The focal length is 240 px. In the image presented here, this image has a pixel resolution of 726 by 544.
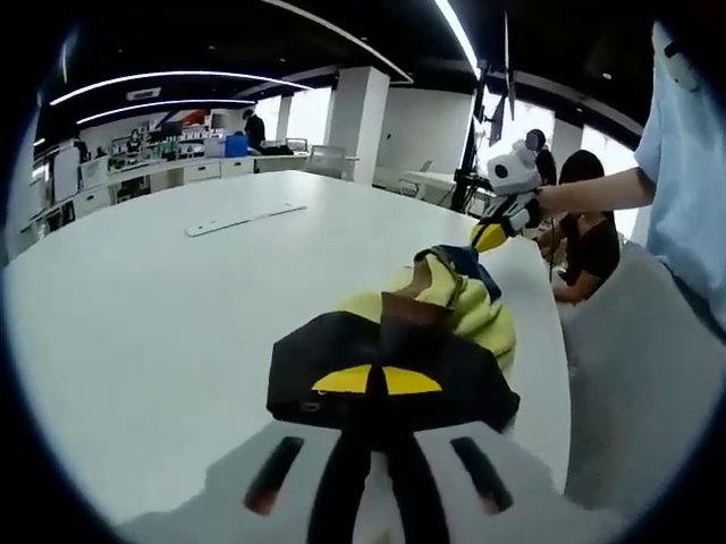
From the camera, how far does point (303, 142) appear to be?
161.69 inches

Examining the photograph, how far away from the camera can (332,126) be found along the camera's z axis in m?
4.14

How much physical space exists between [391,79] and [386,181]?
2.42m

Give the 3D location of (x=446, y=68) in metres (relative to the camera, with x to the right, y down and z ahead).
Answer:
(1.333, -3.605, 3.136)

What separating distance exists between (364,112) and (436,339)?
4.63 meters

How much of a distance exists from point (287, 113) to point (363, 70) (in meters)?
2.77

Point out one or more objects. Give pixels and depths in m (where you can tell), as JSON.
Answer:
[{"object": "bunched garment", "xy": [454, 312]}, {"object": "long flat white strip", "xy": [244, 219], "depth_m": 0.431}, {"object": "wide white table", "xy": [159, 317]}]

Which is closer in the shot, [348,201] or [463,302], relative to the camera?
[463,302]

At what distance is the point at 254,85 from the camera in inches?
172.45

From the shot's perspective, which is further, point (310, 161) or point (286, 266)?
point (310, 161)

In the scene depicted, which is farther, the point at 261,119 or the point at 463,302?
the point at 261,119

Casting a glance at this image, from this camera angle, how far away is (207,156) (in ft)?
7.04

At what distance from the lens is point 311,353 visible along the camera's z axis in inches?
5.55

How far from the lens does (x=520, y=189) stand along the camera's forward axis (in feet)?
1.01

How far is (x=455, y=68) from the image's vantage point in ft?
9.97

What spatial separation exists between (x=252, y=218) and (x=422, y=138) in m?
4.97

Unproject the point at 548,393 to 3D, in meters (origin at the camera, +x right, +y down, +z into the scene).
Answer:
(0.170, 0.126, 0.160)

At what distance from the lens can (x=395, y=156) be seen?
4867 millimetres
